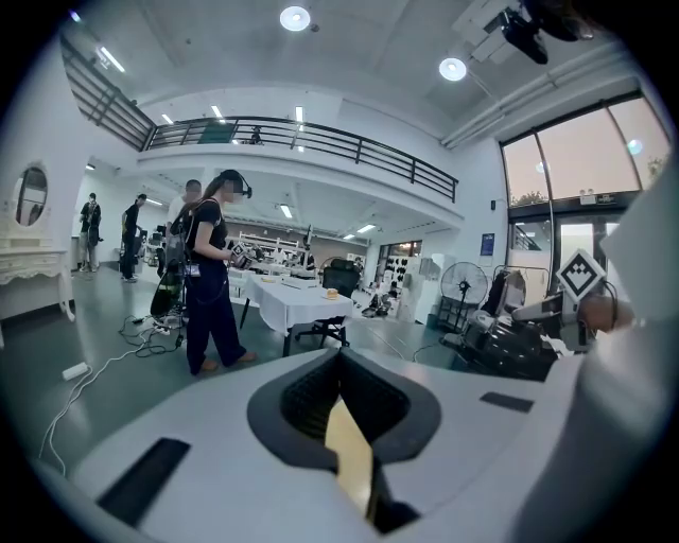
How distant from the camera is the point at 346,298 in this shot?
1.383 metres

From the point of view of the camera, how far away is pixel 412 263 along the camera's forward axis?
13.895 ft

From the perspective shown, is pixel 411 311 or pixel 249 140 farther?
pixel 411 311

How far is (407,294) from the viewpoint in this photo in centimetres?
417.2

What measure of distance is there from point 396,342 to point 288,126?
4.386 metres

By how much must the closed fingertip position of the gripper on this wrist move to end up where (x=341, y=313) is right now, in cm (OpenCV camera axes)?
(2.3, 28.0, 112.1)

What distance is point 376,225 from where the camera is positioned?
4.606 meters

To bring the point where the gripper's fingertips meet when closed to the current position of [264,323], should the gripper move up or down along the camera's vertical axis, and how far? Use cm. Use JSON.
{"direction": "down", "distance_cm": 72.2}

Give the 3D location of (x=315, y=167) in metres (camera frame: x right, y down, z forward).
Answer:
(-0.368, -1.786, 2.445)

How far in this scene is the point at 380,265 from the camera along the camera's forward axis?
18.220ft

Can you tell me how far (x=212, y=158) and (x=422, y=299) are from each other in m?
5.287

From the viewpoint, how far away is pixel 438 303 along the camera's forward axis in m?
3.146

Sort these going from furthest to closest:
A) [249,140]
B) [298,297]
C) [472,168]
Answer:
[472,168] > [249,140] > [298,297]

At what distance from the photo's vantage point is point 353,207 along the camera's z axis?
4.088 m

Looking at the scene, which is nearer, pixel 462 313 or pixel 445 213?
pixel 462 313

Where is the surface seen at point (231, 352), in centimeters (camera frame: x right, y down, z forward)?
(-90.8, 70.6, 114.6)

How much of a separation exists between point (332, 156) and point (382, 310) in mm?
4017

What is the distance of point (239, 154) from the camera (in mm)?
2142

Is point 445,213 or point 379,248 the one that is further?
point 379,248

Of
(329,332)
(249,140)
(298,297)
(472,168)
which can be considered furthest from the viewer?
(472,168)

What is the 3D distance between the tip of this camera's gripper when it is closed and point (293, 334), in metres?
2.131

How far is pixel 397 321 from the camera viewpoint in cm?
341.5

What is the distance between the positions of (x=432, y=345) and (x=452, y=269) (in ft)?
4.795

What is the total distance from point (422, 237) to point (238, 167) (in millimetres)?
4972

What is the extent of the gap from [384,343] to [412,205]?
256.9 centimetres

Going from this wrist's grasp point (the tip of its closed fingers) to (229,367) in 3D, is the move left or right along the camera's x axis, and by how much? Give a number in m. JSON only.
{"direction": "left", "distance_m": 0.937}

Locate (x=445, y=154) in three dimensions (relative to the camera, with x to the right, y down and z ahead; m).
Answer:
(2.876, -3.123, 3.217)
